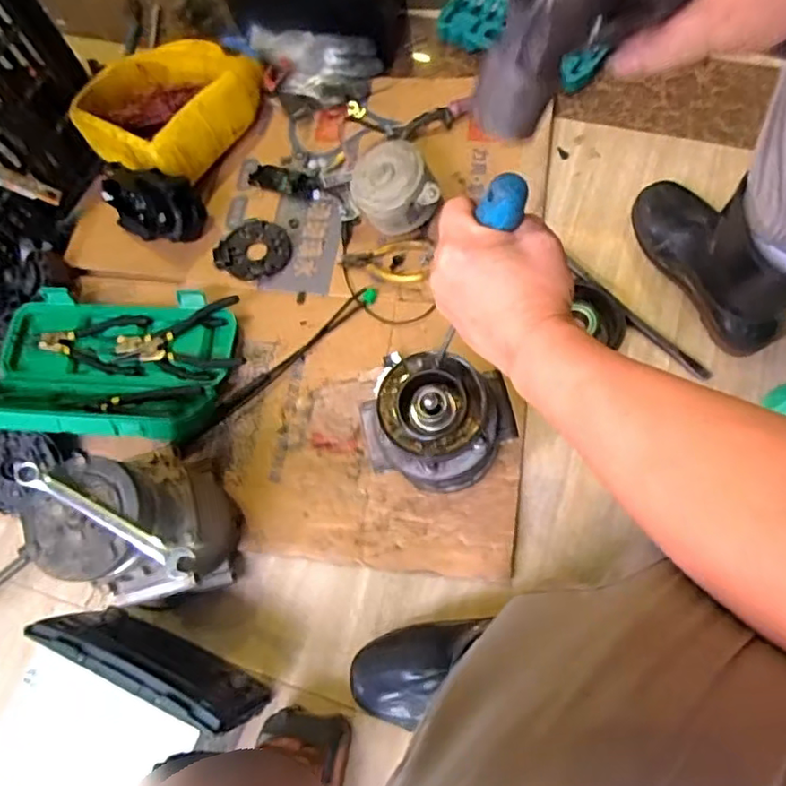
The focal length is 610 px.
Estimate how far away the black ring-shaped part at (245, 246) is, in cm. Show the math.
Edges: (213, 249), (293, 249)
Actual size ≈ 10.5 cm
Size in the image = 293 - 213 = 80 px
Distance from the camera = focal length × actual size / size in the image = 610 × 10.5 / 80 = 80.1 cm
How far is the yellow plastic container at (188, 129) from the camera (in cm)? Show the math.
Edges: (69, 109), (259, 109)
Actual size ≈ 26.1 cm
Size in the image = 259 - 69 = 190 px
Distance from the camera = focal length × actual size / size in the image = 610 × 26.1 / 190 = 83.8 cm
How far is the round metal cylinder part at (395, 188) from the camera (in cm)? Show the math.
Edges: (370, 148), (416, 231)
Actual size ≈ 12.1 cm
Size in the image = √((416 - 370)² + (231 - 148)²) = 95 px
Distance from the camera = focal length × actual size / size in the image = 610 × 12.1 / 95 = 77.7 cm
